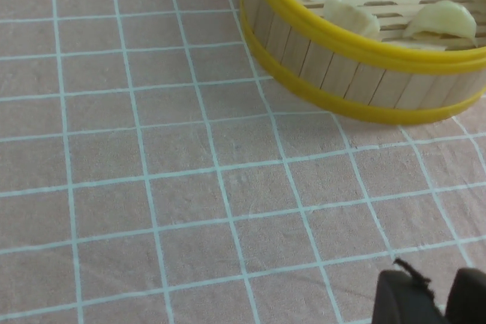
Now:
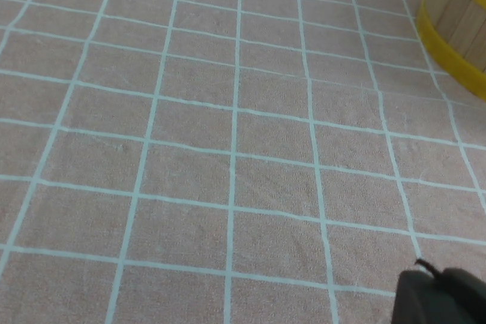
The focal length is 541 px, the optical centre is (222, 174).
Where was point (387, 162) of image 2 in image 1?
[220, 204]
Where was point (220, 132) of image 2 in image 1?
[59, 220]
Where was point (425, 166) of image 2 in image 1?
[254, 196]
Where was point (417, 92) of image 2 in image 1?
[243, 108]
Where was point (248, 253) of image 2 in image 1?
out of view
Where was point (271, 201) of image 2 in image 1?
[116, 284]
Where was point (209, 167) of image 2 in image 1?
[53, 265]
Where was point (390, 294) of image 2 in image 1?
out of view
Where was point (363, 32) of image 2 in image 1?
[189, 46]
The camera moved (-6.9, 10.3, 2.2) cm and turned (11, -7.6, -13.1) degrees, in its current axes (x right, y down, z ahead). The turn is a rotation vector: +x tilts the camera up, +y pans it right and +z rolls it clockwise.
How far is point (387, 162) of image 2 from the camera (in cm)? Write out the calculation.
Match in image 1: (220, 204)
Lens distortion: small
With the camera's turn undone = (220, 204) rotated by (-11, 7.6, 13.1) degrees = (274, 318)
Parallax in y = 318 − 162 = 156 px
Pixels from centre = 318 − 174 = 144 px
Depth = (focal length × move down − pixels from centre × move ahead) ÷ parallax = (541 × 10.3 − 144 × 2.2) ÷ 156 = (5572.3 − 316.8) ÷ 156 = 5255.5 ÷ 156 = 33.7 cm
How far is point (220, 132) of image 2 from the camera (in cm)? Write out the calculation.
Match in image 1: (59, 220)
Lens distortion: small
With the camera's turn undone = (59, 220) rotated by (-11, 7.6, 13.1) degrees = (113, 293)
Parallax in y = 293 − 132 = 161 px
Pixels from centre = 293 − 174 = 119 px
Depth = (focal length × move down − pixels from centre × move ahead) ÷ parallax = (541 × 10.3 − 119 × 2.2) ÷ 161 = (5572.3 − 261.8) ÷ 161 = 5310.5 ÷ 161 = 33.0 cm
